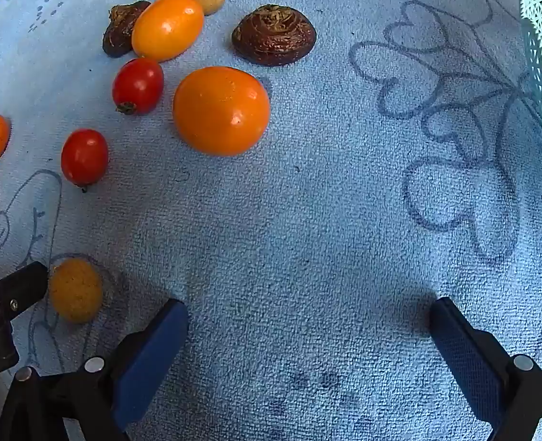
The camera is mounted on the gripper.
**Question:** What distance is pixel 272,428 from the camera at?
**Answer:** Roughly 3.7 inches

**Question:** What's the as-the-crow-flies distance from pixel 233,318 to pixel 384,83?
**Answer:** Roughly 4.9 inches

**Question:** Can you tell how far pixel 75,68 is from the camera?
**Answer:** Roughly 6.2 inches

**Question:** From the camera, how far is pixel 251,126?
**Answer:** Roughly 4.2 inches

